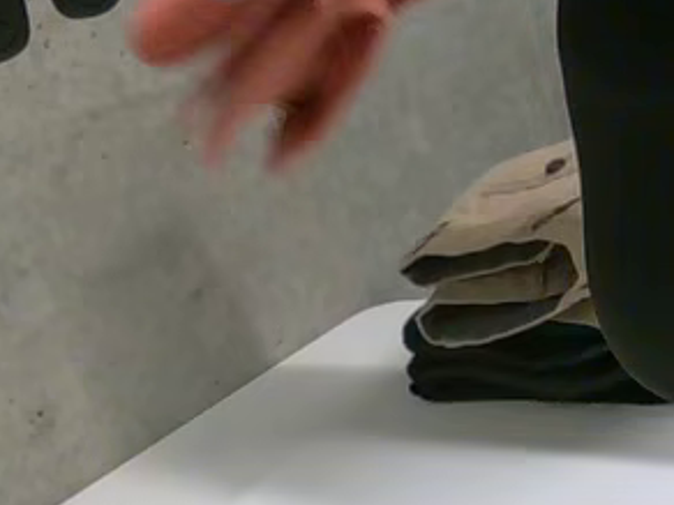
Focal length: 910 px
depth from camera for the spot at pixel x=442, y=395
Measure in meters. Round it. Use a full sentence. The range from the camera to the spot at pixel x=442, y=395 is 0.71 m.
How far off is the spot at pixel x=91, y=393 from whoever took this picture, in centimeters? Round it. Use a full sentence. The estimated depth of the spot at pixel x=91, y=393 from the camera is 77 cm.
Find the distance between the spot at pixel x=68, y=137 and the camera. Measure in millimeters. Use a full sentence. The spot at pixel x=68, y=137 lies at roughly 775 mm from the camera.
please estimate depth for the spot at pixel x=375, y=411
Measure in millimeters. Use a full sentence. Relative to the camera, the spot at pixel x=375, y=411 sits at a depth of 736 mm.
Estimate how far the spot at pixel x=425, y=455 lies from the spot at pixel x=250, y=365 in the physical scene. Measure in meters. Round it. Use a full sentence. The straight-line distance between the spot at pixel x=250, y=365 and the spot at pixel x=425, y=455 is 0.32 m.
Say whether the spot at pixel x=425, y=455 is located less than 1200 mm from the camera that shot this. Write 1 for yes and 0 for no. 1
